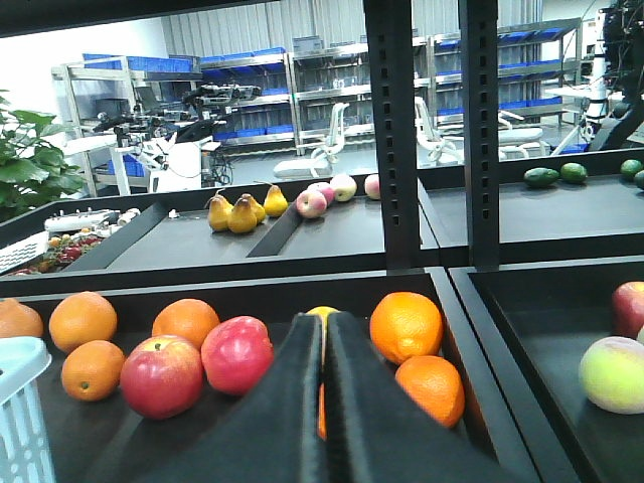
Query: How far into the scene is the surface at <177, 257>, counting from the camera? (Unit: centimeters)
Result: Approximately 117.7 cm
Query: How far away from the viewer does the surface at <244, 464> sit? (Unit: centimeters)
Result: Approximately 6.1 cm
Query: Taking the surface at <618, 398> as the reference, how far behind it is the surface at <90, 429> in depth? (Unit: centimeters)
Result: Approximately 8.8 cm
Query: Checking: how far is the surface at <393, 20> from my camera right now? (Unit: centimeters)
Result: Approximately 68.2 cm
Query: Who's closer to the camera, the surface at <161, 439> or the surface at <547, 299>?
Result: The surface at <161, 439>
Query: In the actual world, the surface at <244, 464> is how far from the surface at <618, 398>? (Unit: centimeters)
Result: Approximately 55.7 cm
